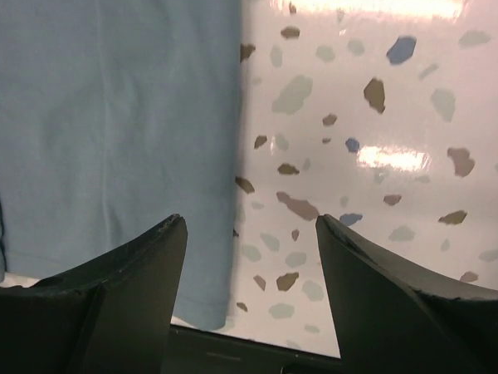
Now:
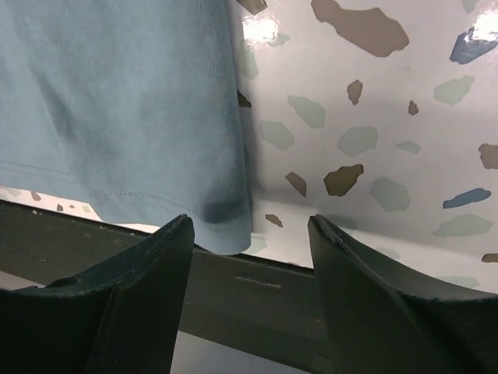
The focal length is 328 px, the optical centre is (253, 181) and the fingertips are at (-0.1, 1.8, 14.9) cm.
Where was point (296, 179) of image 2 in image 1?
[260, 279]
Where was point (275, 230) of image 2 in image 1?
[241, 314]
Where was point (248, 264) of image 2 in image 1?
[218, 341]
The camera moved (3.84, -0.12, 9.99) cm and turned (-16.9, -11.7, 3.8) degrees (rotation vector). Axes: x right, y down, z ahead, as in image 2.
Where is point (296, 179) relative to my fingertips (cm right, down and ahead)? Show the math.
Same point in image 1: (260, 279)
Lens distortion: small
Corrected for the turn = (260, 279) rotated by (16.9, 11.7, -3.8) degrees = (330, 178)
Parallax in x = 330 - 296 = 34 px
Pixels from centre = 330 - 253 = 77 px
Depth = (focal length · move right - pixels from centre · move ahead) / parallax = (328 · 3.84 - 77 · 9.99) / 34 = (1259.52 - 769.23) / 34 = 490.29 / 34 = 14.4 cm
Right of the camera = (x - centre x) · depth / focal length = (296 - 253) · 14.4 / 328 = 1.9 cm
Down from the camera = (y - centre y) · depth / focal length = (179 - 181) · 14.4 / 328 = -0.1 cm
From the fingertips = (right, down, depth) - fingertips = (1.9, -0.1, 14.4) - (-0.1, 1.8, 14.9) = (2.0, -1.9, -0.5) cm
Would the fingertips close on that exact spot? maybe
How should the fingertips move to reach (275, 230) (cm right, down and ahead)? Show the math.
Same point in image 1: (241, 314)
Lens distortion: small
Corrected for the turn = (241, 314) rotated by (16.9, 11.7, -3.8) degrees = (313, 210)
Parallax in x = 313 - 275 = 38 px
Pixels from centre = 313 - 253 = 60 px
Depth = (focal length · move right - pixels from centre · move ahead) / parallax = (328 · 3.84 - 60 · 9.99) / 38 = (1259.52 - 599.4) / 38 = 660.12 / 38 = 17.4 cm
Right of the camera = (x - centre x) · depth / focal length = (275 - 253) · 17.4 / 328 = 1.2 cm
Down from the camera = (y - centre y) · depth / focal length = (230 - 181) · 17.4 / 328 = 2.6 cm
From the fingertips = (right, down, depth) - fingertips = (1.2, 2.6, 17.4) - (-0.1, 1.8, 14.9) = (1.3, 0.8, 2.5) cm
Would the fingertips close on that exact spot? no
